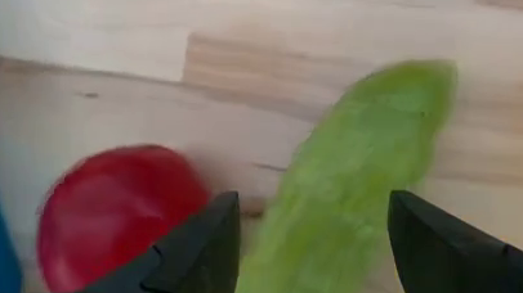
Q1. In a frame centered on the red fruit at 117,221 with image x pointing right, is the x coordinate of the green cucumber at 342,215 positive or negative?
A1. positive

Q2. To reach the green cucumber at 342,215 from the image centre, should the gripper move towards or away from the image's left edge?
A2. away from

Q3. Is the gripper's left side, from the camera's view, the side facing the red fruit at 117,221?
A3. yes

